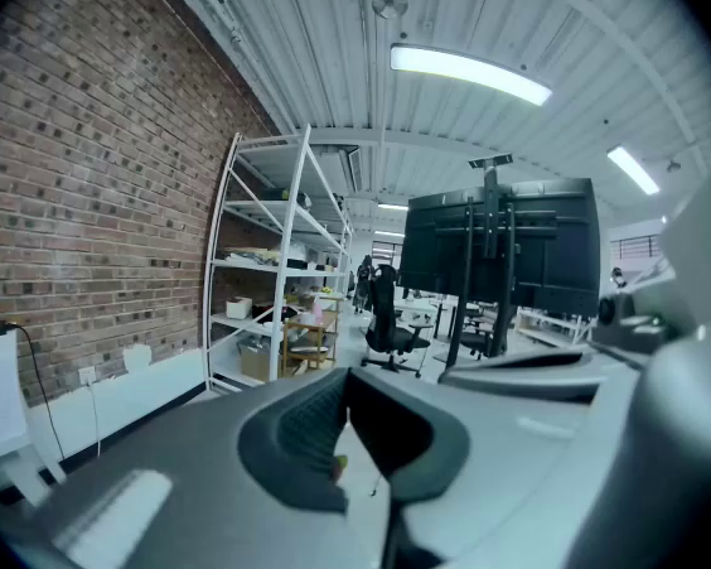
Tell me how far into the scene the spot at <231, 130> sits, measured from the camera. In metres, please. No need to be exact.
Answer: 0.96 metres
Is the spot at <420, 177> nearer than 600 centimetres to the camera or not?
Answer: yes
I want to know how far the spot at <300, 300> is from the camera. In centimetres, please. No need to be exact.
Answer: 190 centimetres
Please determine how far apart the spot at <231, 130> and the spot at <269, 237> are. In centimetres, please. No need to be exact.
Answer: 105 centimetres
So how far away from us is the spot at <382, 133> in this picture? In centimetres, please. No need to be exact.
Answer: 169 centimetres
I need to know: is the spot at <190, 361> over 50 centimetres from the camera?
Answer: yes
